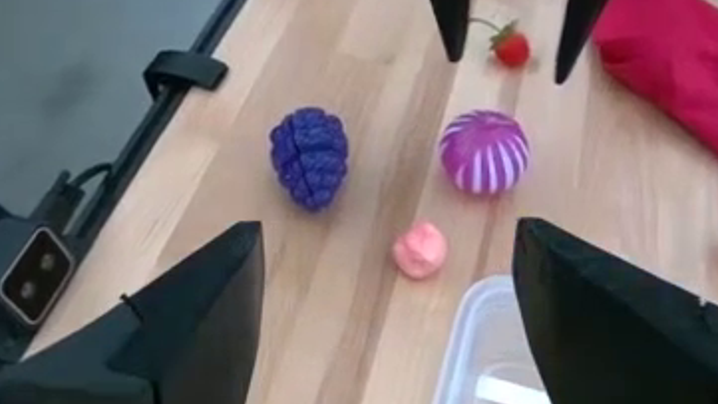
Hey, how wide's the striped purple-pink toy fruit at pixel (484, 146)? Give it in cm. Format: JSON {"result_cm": 5.1}
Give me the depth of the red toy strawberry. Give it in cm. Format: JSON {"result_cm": 46.7}
